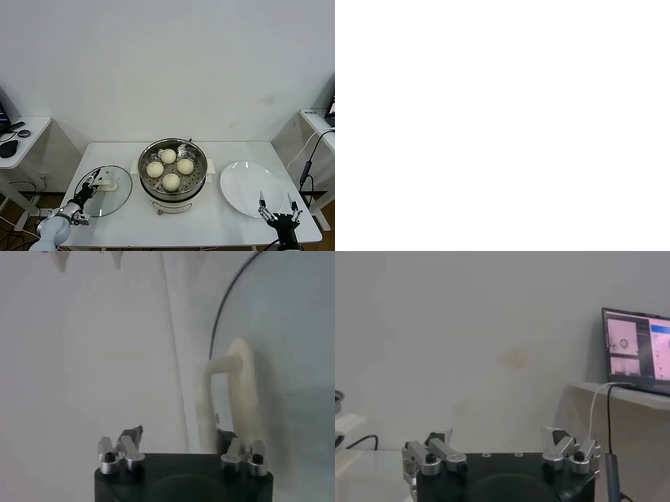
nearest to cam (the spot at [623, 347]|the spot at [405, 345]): the spot at [405, 345]
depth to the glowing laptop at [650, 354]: 33.4 inches
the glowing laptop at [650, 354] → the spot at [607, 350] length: 7.2 inches
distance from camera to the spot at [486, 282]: 29.3 inches
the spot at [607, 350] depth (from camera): 31.4 inches
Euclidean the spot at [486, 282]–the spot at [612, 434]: 28.8 inches
